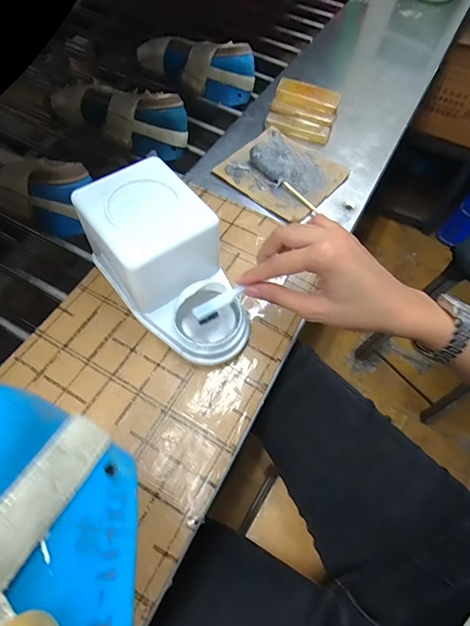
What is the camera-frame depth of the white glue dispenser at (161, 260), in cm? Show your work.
Edges: (129, 165), (217, 364)
Real span across the view ≈ 21.2 cm
Span in pixels = √((217 - 129)² + (364 - 165)²) = 218 px
Focal length ≈ 370 px
Depth = focal length · real span / span in pixels = 370 · 21.2 / 218 = 36.0 cm
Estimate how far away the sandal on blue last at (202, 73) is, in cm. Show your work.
Edges: (138, 61), (254, 71)
Real span across the view ≈ 21.1 cm
Span in pixels = √((254 - 138)² + (71 - 61)²) = 116 px
Depth = focal length · real span / span in pixels = 370 · 21.1 / 116 = 67.3 cm
